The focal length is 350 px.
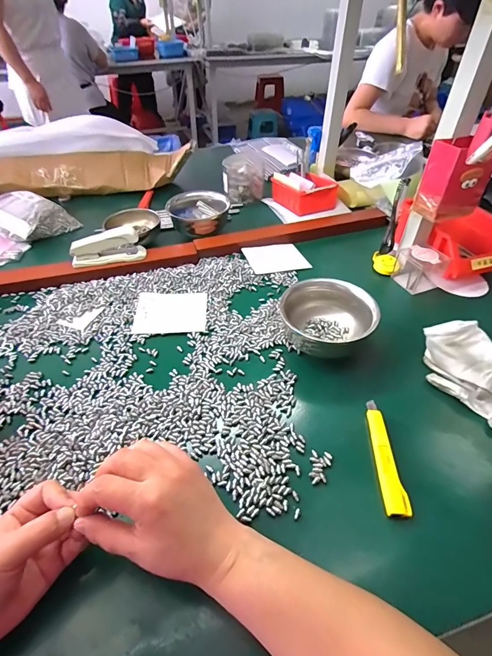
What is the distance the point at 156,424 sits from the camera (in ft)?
1.325

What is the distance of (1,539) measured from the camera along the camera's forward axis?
25.9 centimetres

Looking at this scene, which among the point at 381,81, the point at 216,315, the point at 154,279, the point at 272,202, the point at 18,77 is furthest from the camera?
the point at 18,77

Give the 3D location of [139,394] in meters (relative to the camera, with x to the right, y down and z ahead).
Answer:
(-0.135, 0.083, 0.436)

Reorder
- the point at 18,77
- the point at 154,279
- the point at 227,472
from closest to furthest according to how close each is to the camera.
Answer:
the point at 227,472
the point at 154,279
the point at 18,77

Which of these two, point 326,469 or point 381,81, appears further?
point 381,81

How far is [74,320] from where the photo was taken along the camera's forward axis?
0.536m

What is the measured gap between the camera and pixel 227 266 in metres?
0.627

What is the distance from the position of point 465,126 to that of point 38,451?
2.260 ft

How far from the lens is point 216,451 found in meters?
0.383

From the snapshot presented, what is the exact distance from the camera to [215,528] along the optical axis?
26.1 cm

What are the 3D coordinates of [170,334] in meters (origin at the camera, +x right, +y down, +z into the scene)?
(-0.113, 0.009, 0.513)

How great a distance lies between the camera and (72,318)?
53.7cm

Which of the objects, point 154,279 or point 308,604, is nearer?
point 308,604

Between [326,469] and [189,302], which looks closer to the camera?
[326,469]

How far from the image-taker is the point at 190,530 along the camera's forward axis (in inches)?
9.76

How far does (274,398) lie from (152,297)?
27.1cm

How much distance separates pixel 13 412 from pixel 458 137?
0.693m

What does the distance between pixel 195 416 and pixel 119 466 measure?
0.153 m

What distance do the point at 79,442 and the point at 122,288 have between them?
0.279 m

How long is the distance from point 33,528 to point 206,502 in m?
0.129

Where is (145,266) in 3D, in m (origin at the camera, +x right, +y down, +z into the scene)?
(-0.180, -0.110, 0.618)

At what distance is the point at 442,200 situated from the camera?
487 millimetres
